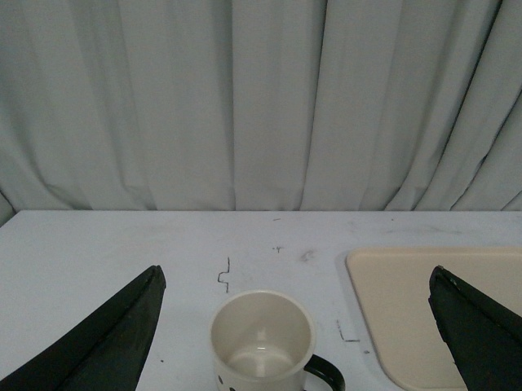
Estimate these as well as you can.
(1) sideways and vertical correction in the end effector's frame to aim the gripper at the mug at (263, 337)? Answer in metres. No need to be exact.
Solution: 0.01 m to the left; 0.24 m down.
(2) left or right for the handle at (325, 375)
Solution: Right.
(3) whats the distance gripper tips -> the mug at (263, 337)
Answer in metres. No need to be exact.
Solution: Around 0.29 m.
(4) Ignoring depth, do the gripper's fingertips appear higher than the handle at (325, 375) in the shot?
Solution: Yes.
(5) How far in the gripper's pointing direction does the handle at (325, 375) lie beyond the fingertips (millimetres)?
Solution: Around 81 mm.
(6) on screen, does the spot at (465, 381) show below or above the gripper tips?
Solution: Below.
